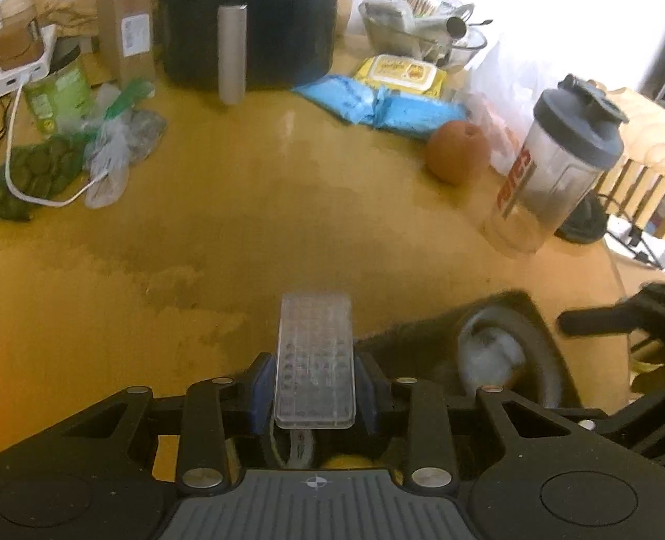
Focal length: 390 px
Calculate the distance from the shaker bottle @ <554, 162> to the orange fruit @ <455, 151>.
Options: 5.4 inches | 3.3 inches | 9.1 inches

5.4 inches

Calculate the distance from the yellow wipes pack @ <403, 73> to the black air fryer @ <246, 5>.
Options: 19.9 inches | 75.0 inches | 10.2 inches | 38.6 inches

10.2 inches

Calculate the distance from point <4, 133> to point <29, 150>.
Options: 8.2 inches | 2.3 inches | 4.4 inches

8.2 inches

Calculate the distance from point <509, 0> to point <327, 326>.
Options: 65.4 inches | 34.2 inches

34.2 inches

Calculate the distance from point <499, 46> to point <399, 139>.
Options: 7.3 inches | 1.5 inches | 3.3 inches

7.3 inches

